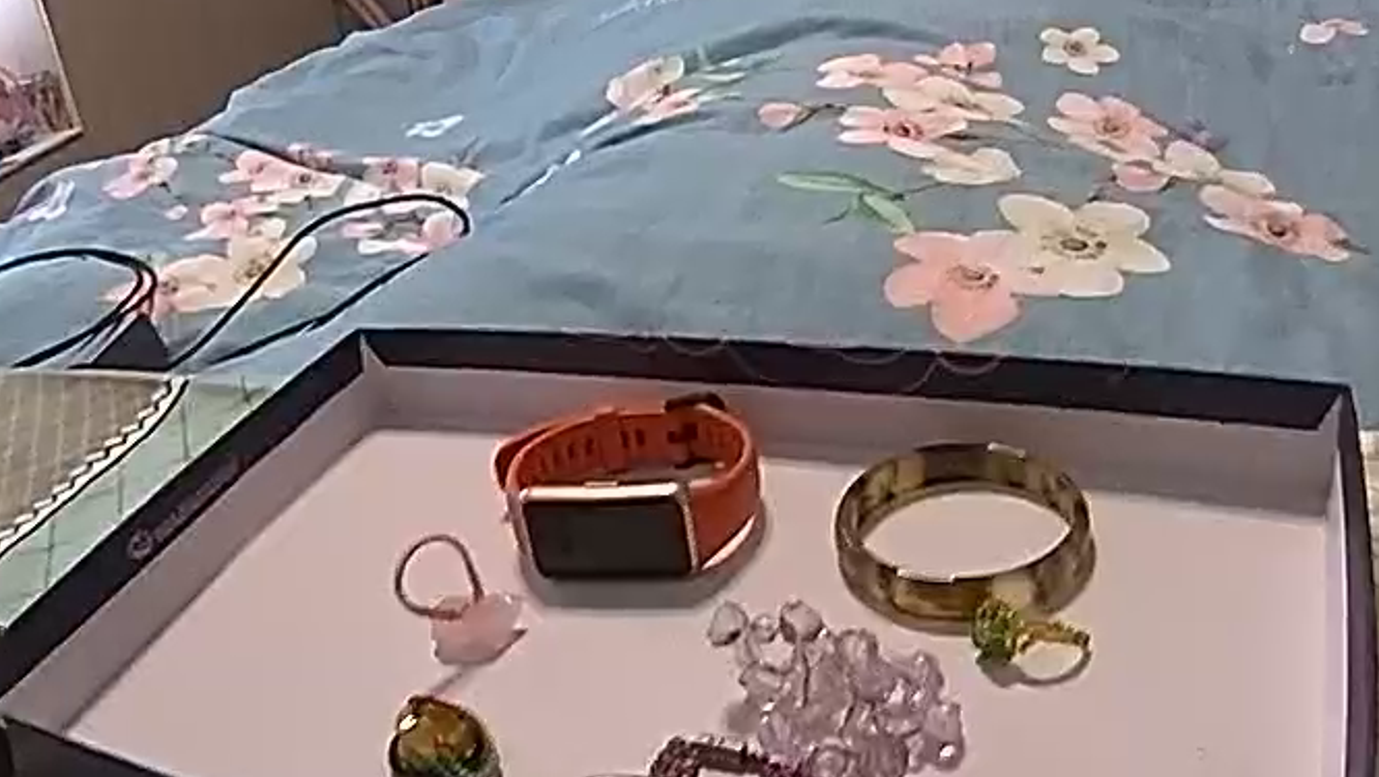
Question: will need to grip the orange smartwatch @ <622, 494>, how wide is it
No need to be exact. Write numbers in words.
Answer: Six centimetres

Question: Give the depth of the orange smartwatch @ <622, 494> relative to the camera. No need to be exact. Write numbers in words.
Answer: Thirty centimetres

